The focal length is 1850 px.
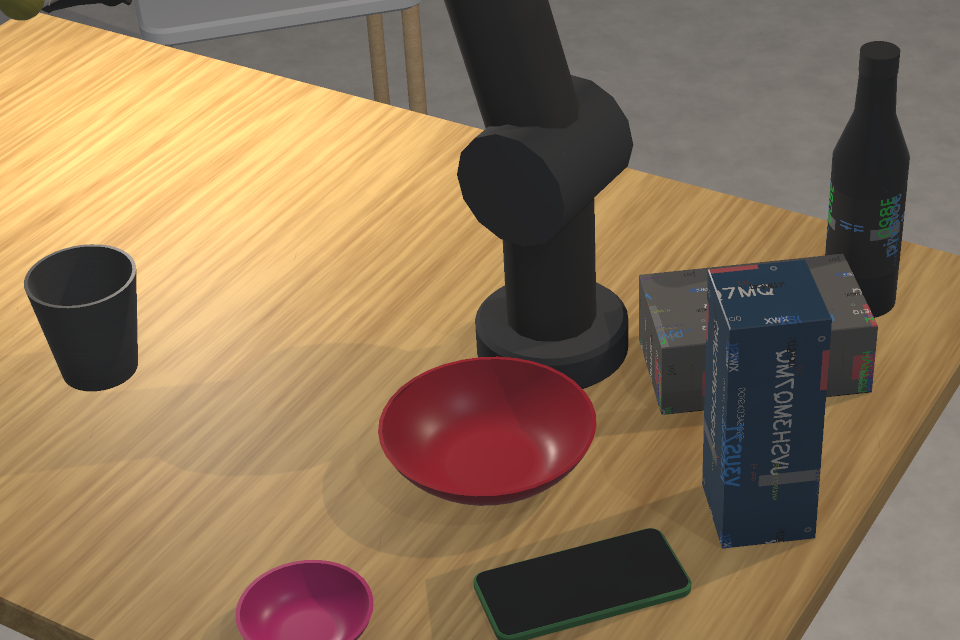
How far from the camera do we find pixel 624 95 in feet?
11.33

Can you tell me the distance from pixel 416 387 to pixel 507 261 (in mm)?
121

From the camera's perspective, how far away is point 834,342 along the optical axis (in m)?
1.41

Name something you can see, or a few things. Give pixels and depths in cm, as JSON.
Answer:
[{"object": "bowl", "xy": [487, 429], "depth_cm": 142.1}, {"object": "bottle", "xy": [871, 181], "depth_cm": 143.9}]

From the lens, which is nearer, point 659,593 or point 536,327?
point 659,593

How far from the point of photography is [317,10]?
9.171ft

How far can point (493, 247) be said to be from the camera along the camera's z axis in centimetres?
162.9

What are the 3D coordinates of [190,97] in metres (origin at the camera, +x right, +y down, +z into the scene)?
(-0.293, -0.225, 1.876)

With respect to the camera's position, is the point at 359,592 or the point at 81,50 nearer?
the point at 359,592

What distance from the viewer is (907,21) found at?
3632mm

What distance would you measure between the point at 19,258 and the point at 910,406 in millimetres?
786

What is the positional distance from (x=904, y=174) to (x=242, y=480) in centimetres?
56.4

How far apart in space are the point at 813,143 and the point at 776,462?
6.872 feet

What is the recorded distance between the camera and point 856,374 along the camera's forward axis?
1427 mm

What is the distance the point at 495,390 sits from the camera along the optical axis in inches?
56.45

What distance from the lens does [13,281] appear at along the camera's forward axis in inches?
63.97

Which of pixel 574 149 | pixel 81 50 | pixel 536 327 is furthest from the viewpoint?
pixel 81 50

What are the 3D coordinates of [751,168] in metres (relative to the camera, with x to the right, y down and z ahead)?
(0.473, -0.264, 3.225)
